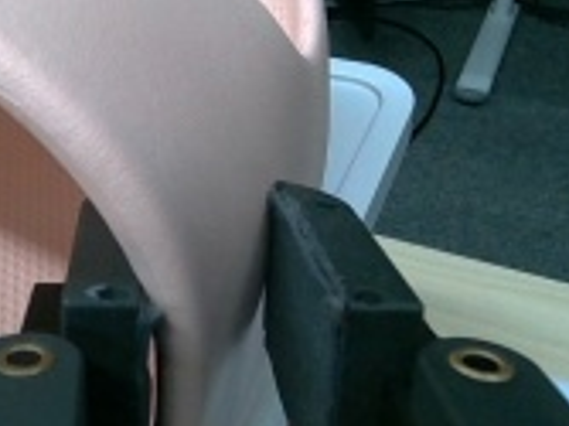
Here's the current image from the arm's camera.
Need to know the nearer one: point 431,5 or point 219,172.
Point 219,172
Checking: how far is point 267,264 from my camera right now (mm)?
100 mm
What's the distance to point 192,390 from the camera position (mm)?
83 mm
